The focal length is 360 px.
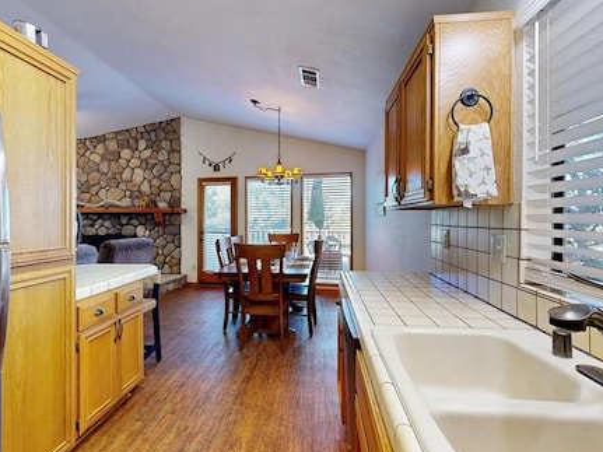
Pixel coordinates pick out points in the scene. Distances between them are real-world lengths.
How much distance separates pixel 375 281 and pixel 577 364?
1110mm

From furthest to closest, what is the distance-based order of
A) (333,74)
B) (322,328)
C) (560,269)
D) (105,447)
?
1. (322,328)
2. (333,74)
3. (105,447)
4. (560,269)

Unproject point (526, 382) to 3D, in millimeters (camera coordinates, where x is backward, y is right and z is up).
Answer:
(-1044, 629, -438)

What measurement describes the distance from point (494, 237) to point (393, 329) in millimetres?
690

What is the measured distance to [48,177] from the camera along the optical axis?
5.08ft

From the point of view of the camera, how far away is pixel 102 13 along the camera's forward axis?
2.75 m

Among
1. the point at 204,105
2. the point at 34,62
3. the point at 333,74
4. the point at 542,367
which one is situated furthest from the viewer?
the point at 204,105

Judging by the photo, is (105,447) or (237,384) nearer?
(105,447)

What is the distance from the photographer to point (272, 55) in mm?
2934

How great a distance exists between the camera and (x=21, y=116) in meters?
1.40

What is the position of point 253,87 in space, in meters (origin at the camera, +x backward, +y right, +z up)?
(-3.91, -0.53, 1.53)

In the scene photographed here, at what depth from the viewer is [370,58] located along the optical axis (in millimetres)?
2585

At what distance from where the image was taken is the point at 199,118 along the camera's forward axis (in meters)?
6.44

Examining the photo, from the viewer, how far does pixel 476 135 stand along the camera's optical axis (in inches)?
52.4

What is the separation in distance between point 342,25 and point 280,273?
82.3 inches

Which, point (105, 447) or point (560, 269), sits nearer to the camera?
point (560, 269)

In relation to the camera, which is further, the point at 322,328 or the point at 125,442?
the point at 322,328

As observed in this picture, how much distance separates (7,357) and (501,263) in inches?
77.1

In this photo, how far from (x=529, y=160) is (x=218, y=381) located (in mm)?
2433

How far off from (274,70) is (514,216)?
2558mm

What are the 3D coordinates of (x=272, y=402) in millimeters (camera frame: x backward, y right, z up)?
(-2412, -199, -1165)

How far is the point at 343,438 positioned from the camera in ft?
6.64

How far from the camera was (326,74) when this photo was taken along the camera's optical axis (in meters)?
3.09
